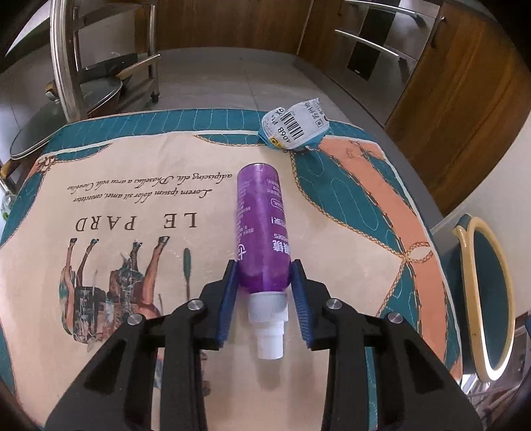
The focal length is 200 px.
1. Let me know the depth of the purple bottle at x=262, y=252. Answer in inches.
The purple bottle at x=262, y=252 sits about 4.2 inches away.
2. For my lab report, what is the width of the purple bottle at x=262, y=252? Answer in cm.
Maybe 2.9 centimetres.
